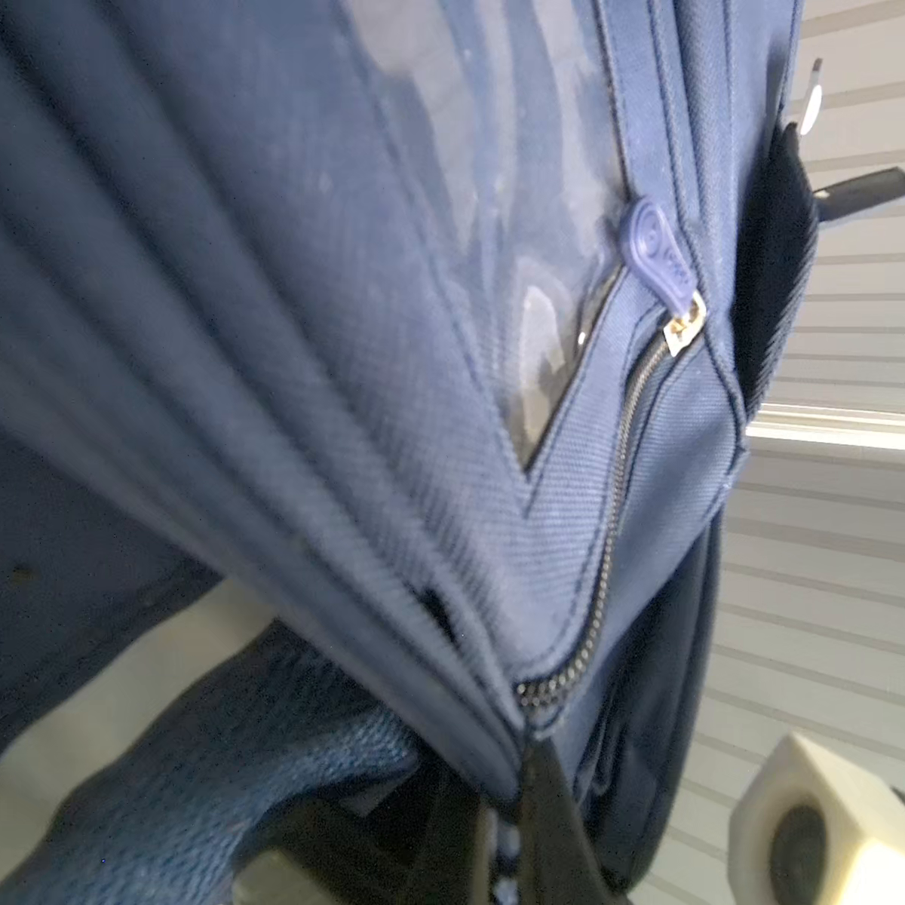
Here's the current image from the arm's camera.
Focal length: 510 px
[request] Tell me whether the jaws would still fall short of the zipper once pushed 4cm along their axis.
[reply] Yes.
[request] distance left right from fingers to the zipper (centimeters)? Roughly is fine.
[reply] 3cm right.
[request] State the up/down offset of the zipper from the gripper's pointing line in the gripper's own frame. Answer in centimeters. Roughly is fine.
[reply] 8cm up.
